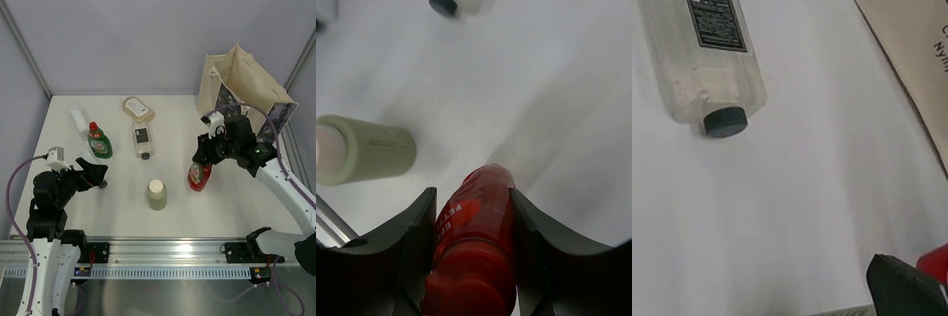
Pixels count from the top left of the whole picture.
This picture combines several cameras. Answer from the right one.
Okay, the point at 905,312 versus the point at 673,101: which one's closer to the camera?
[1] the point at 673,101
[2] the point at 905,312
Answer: 2
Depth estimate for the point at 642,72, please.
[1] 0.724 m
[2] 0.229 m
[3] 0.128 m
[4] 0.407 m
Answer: 4
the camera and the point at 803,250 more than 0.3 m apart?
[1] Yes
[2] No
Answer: 1
